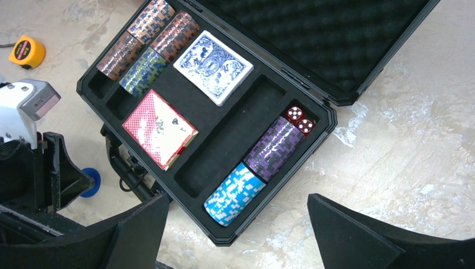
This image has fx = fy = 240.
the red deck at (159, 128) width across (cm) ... 6.5
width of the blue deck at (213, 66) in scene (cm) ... 6.4
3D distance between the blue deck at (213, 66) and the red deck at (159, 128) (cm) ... 10.5
